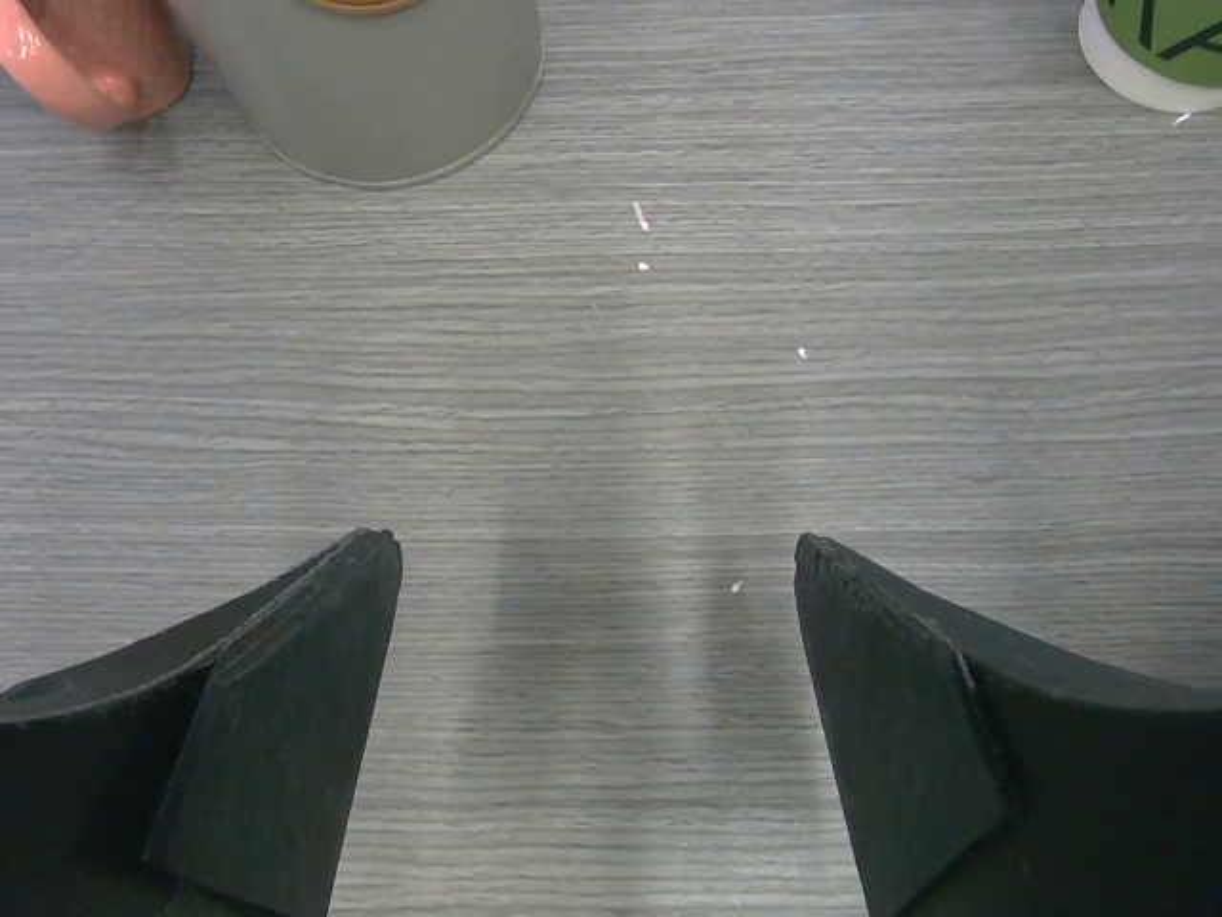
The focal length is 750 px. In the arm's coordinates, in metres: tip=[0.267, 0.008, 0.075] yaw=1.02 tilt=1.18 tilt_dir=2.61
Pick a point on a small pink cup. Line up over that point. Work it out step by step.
Small pink cup: at (104, 62)
Going straight down, the gripper lands at: (608, 593)
Gap right in the picture ≈ -0.149 m
Gap up in the picture ≈ 0.153 m
Picture right, in the arm's axes = (cos(yaw), sin(yaw)) = (cos(1.02), sin(1.02)) = (0.523, 0.852)
Picture up, in the arm's axes = (-sin(yaw), cos(yaw)) = (-0.852, 0.523)
Move = gap right * picture right + gap up * picture up = -0.149 * (0.523, 0.852) + 0.153 * (-0.852, 0.523) = (-0.208, -0.047) m
Goal = tip + move = (0.267, 0.008) + (-0.208, -0.047) = (0.059, -0.039) m
Distance to move = sqrt((-0.208)^2 + (-0.047)^2) = 0.213 m
Already lined up (within 0.02 m)? 0.213 >= 0.02, so no
